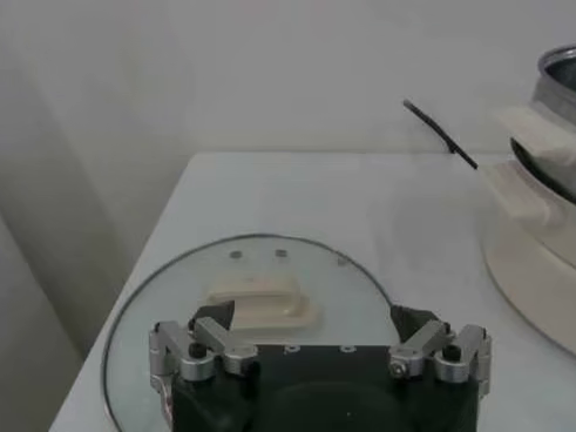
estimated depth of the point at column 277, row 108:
63 cm
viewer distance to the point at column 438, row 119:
63 cm
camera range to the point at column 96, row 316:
95 cm
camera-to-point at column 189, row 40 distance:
57 cm
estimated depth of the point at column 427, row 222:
51 cm
